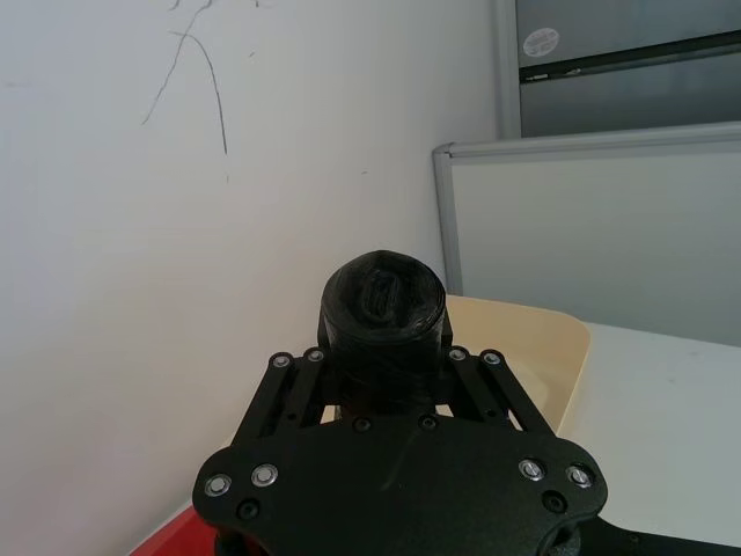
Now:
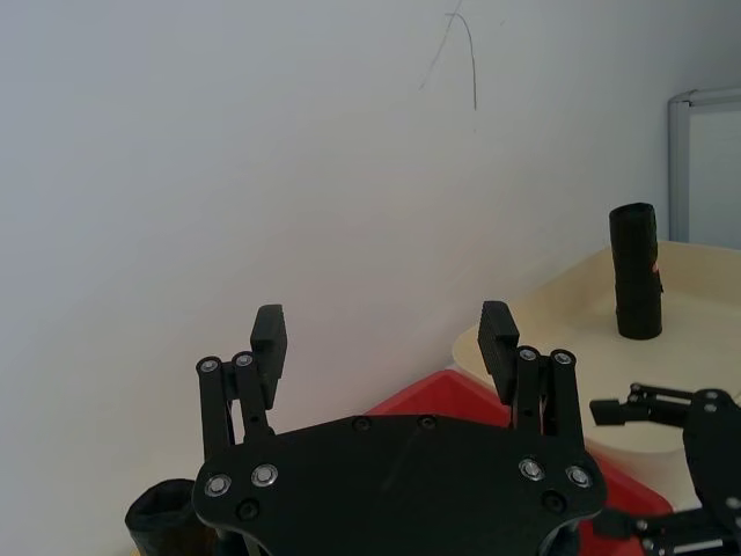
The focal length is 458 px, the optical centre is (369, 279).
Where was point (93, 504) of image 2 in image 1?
out of view
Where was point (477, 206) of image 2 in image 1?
[241, 271]
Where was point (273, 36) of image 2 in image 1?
out of view
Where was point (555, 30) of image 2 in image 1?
[316, 71]
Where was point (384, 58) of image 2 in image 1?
[77, 78]
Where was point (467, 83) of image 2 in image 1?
[211, 122]
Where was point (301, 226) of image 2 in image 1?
out of view
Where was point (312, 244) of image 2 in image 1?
out of view
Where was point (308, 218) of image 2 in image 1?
out of view
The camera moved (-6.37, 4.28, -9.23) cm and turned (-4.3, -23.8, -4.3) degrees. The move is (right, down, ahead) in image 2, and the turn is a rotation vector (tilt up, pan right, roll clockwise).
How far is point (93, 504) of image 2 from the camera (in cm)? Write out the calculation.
In image 1: out of view, so can't triangulate
Depth by eye ≈ 40.2 cm
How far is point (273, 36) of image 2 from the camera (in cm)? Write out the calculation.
In image 1: out of view, so can't triangulate
Depth by eye ≈ 38.1 cm
